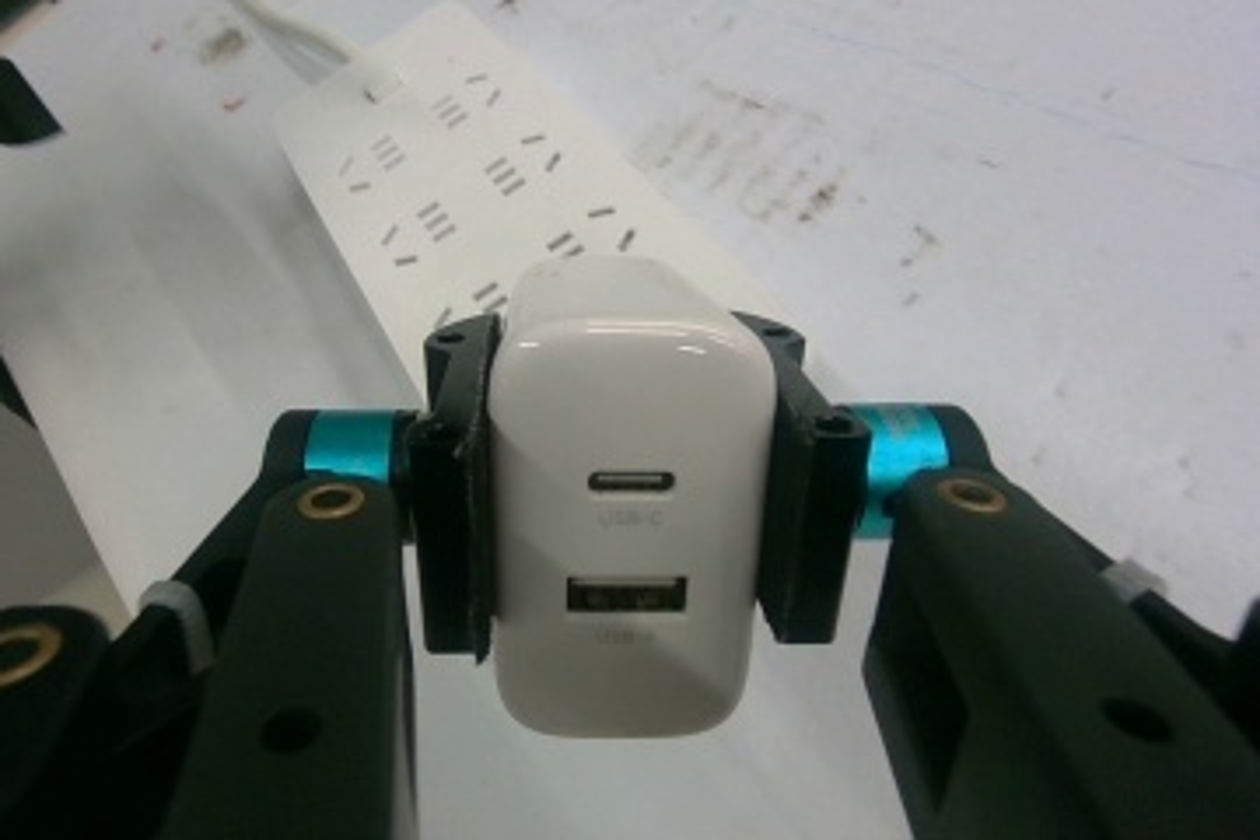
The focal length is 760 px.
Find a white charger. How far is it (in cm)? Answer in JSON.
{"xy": [631, 379], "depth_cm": 8.8}
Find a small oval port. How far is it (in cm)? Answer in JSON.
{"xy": [610, 481], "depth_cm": 9.2}
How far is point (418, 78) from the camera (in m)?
0.27
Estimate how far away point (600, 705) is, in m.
0.10
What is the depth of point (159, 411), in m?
0.27
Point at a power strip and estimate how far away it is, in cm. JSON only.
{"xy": [467, 180], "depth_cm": 23.8}
